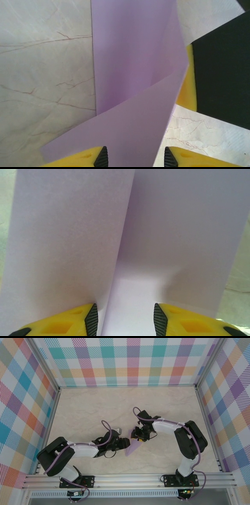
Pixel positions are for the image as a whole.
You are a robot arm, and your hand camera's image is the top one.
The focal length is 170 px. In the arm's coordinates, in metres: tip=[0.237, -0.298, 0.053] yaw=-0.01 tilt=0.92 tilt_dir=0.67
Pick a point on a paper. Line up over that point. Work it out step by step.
Paper: at (132, 74)
Going straight down, the gripper lands at: (110, 147)
Offset right in the picture ≈ 0.029 m
Offset up in the picture ≈ 0.052 m
Picture right, in the arm's axes = (cos(yaw), sin(yaw)) = (cos(-0.01), sin(-0.01)) = (1.000, -0.010)
Picture up, in the arm's axes = (-sin(yaw), cos(yaw)) = (0.010, 1.000)
Move = offset right · picture right + offset up · picture up = 0.029 · (1.000, -0.010) + 0.052 · (0.010, 1.000) = (0.030, 0.052) m
Goal = tip + move = (0.237, -0.298) + (0.030, 0.052) = (0.267, -0.246) m
Length of the move = √(0.030² + 0.052²) = 0.060 m
Already lined up (within 0.02 m)? 0.060 ≥ 0.02, so no
